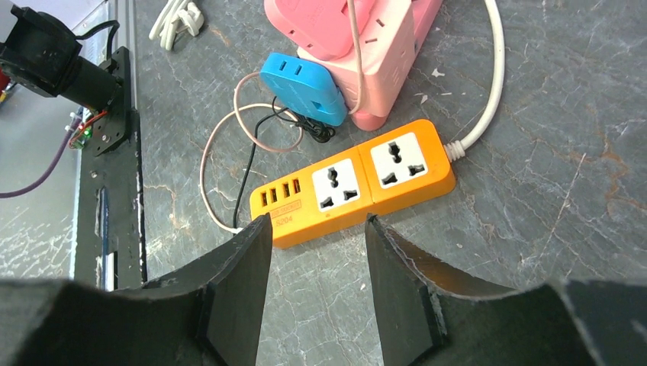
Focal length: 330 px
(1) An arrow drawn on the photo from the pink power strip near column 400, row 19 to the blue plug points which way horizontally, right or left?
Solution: left
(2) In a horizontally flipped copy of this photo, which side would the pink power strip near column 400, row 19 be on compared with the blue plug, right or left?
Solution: left
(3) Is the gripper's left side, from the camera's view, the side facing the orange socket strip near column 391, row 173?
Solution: no
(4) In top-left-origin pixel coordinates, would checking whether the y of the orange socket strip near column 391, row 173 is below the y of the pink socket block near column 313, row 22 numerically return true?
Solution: no
